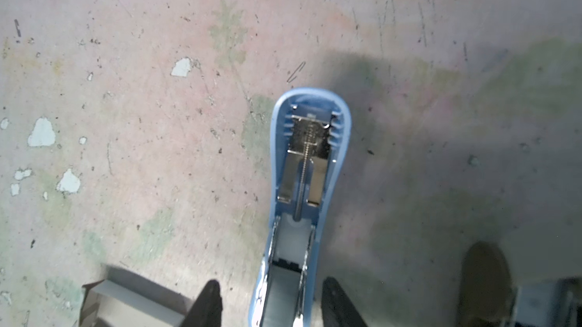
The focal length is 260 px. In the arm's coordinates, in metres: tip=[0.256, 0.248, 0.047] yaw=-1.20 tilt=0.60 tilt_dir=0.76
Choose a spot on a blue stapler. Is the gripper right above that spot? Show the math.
Blue stapler: pixel (312, 123)
Spot straight below the gripper: (276, 272)
Gap right in the image: about 0.017 m
Gap up in the image: about 0.057 m
Image right, in the arm's axes = (cos(yaw), sin(yaw)) = (cos(-1.20), sin(-1.20)) = (0.362, -0.932)
Image up, in the arm's axes = (-sin(yaw), cos(yaw)) = (0.932, 0.362)
Move = gap right * image right + gap up * image up = 0.017 * (0.362, -0.932) + 0.057 * (0.932, 0.362) = (0.059, 0.005) m
Goal = tip + move = (0.256, 0.248) + (0.059, 0.005) = (0.315, 0.253) m
Distance to move = sqrt(0.059^2 + 0.005^2) = 0.059 m
Lined up (within 0.02 m)? 0.059 >= 0.02, so no
